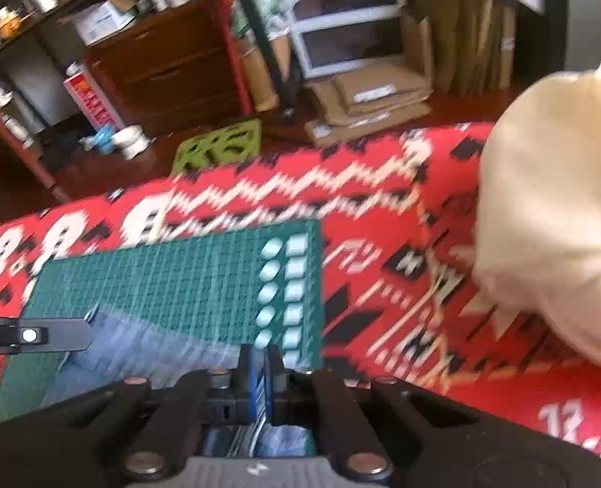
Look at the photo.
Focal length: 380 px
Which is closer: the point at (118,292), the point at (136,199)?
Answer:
point at (118,292)
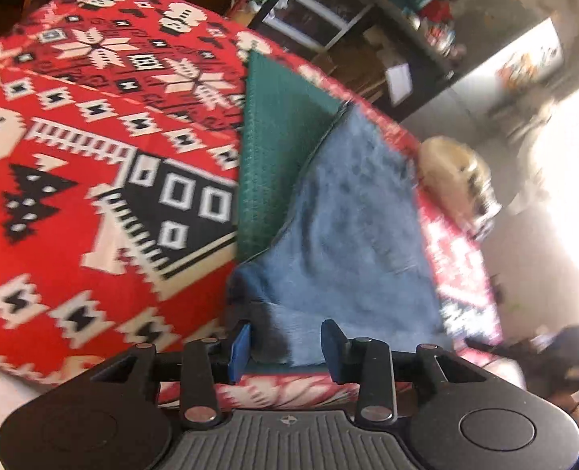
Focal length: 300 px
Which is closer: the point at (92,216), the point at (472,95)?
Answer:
point at (92,216)
